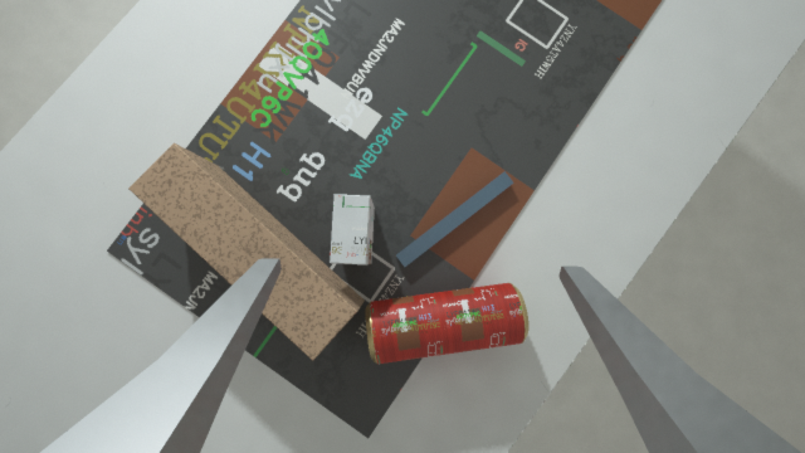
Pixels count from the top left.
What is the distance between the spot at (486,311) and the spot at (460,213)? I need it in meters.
about 0.096 m
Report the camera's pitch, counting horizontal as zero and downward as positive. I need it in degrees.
about 85 degrees
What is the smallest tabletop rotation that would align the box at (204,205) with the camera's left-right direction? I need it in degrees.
about 42 degrees
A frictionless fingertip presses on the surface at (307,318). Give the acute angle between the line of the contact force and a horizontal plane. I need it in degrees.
about 90 degrees
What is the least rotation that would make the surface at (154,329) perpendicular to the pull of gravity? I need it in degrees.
about 0 degrees
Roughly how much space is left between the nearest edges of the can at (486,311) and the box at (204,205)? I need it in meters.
about 0.004 m
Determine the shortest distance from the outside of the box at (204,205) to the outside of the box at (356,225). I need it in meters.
about 0.012 m
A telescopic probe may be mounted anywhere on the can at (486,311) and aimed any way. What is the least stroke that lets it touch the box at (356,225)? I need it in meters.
about 0.033 m
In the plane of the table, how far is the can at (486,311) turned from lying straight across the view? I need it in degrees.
about 8 degrees
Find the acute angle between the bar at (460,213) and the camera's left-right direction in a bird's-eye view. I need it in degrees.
about 38 degrees
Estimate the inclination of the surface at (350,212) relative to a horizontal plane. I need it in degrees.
about 0 degrees
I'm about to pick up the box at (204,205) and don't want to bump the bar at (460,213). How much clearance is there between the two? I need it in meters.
about 0.049 m
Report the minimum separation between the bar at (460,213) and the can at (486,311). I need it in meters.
about 0.028 m
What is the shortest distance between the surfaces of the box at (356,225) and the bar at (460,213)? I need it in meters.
about 0.023 m
